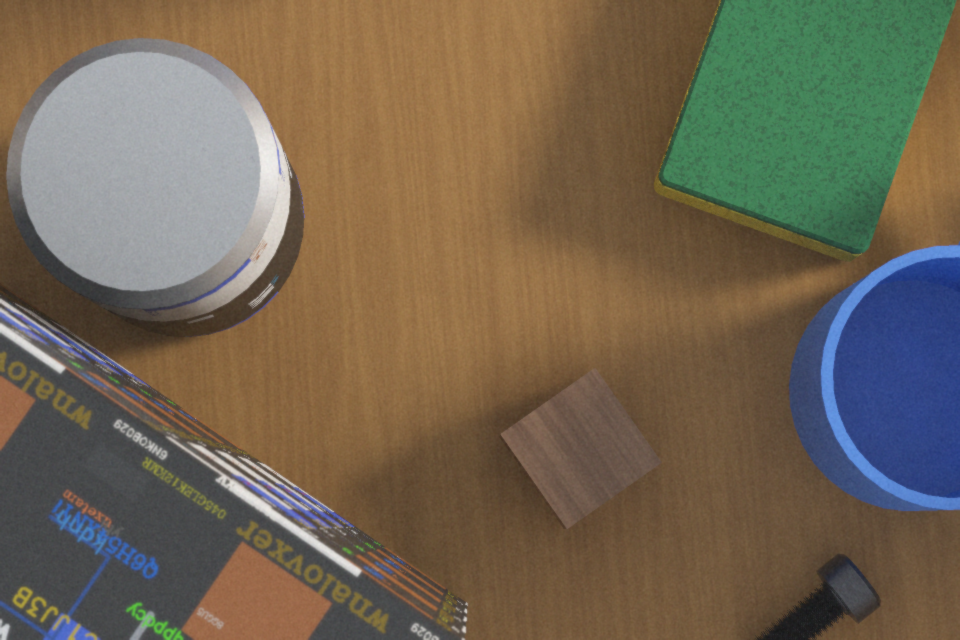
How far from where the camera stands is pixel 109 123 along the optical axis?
2.450ft

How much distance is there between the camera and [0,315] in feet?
2.054

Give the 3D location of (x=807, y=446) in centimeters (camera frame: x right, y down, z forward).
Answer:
(9.0, 3.5, 85.4)

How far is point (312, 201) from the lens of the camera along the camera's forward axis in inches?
34.18

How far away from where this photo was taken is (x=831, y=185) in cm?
83.9

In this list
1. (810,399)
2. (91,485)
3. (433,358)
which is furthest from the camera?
(433,358)

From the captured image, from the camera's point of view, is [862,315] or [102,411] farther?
[862,315]

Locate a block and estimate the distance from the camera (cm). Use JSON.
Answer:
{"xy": [580, 449], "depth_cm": 83.3}

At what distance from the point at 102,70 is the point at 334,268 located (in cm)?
13.7

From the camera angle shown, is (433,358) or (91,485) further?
(433,358)

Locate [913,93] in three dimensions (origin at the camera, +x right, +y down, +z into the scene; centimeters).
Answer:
(11.8, -6.2, 84.1)

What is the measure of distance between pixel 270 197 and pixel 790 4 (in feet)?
0.570

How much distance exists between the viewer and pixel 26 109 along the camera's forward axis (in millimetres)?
750

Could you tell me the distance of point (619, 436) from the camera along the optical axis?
2.733 feet

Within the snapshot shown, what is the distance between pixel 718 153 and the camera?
0.840m

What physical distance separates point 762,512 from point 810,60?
127mm

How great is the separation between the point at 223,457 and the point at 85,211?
0.089 m

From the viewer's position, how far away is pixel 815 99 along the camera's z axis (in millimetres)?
841
